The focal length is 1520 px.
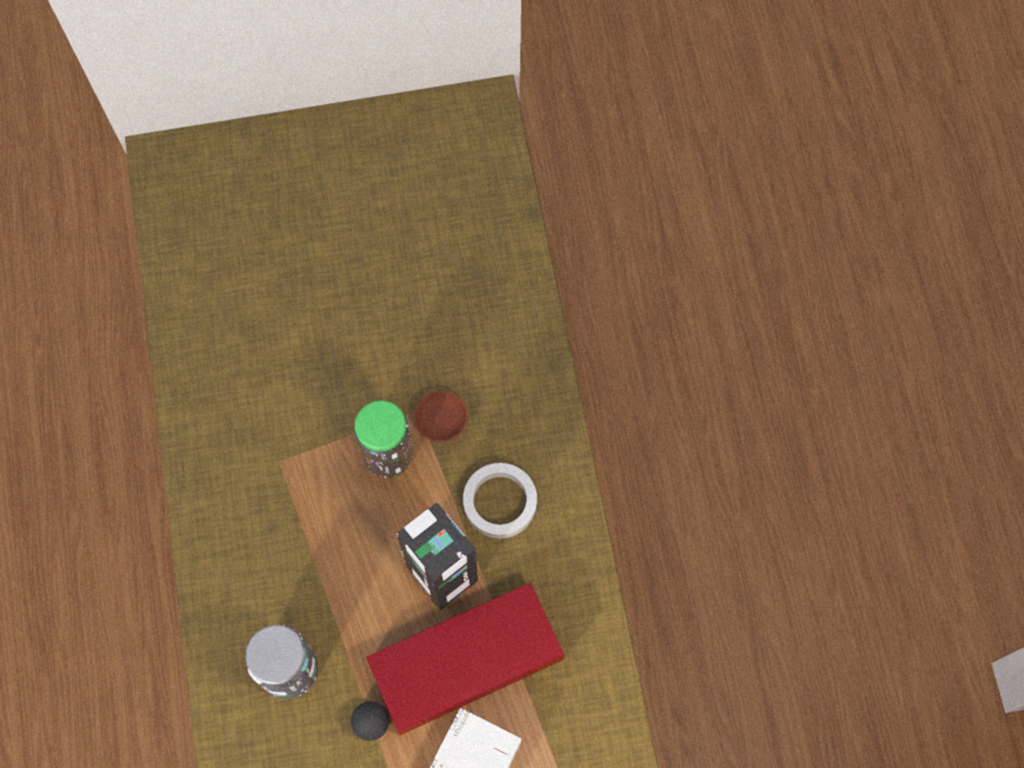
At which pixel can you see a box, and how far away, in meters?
(438, 555), 1.921 meters

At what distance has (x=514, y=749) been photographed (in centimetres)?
198.5

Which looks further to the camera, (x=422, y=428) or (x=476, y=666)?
(x=422, y=428)

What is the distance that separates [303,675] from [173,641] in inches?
43.11

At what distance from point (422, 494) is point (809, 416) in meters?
1.238

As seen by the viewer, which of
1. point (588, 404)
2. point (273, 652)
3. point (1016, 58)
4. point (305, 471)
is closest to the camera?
point (273, 652)

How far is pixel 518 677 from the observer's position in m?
2.039

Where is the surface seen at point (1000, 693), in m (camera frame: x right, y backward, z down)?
(0.950, -2.954, 0.602)

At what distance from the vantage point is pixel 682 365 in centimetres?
317.8

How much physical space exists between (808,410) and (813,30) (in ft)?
2.975

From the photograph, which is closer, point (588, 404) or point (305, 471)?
point (305, 471)

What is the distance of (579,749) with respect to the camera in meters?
2.043

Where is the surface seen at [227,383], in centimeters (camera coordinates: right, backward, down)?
(-41.4, -221.0, -0.1)

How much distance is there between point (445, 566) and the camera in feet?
6.289

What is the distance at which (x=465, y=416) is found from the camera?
2.178 m

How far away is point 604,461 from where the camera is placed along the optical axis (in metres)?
3.110

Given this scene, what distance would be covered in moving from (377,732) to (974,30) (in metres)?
2.269

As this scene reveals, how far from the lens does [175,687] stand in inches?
116.47
